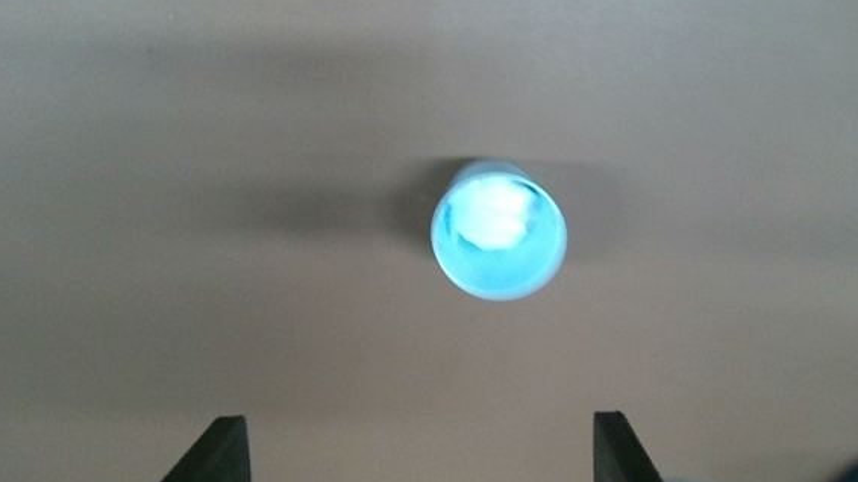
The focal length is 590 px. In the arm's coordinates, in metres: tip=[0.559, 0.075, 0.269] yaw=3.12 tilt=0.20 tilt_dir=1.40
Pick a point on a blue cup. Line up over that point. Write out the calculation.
Blue cup: pixel (499, 238)
Going straight down, the gripper lands at: (450, 190)
Gap right in the picture ≈ 0.033 m
Gap up in the picture ≈ -0.040 m
Picture right, in the arm's axes = (cos(yaw), sin(yaw)) = (cos(3.12), sin(3.12)) = (-1.000, 0.022)
Picture up, in the arm's axes = (-sin(yaw), cos(yaw)) = (-0.022, -1.000)
Move = gap right × picture right + gap up × picture up = 0.033 × (-1.000, 0.022) + (-0.040) × (-0.022, -1.000) = (-0.032, 0.041) m
New position = tip + move = (0.559, 0.075) + (-0.032, 0.041) = (0.527, 0.116) m
Distance to move = √((-0.032)² + 0.041²) = 0.052 m
Lined up already (within 0.02 m)? 0.052 ≥ 0.02, so no
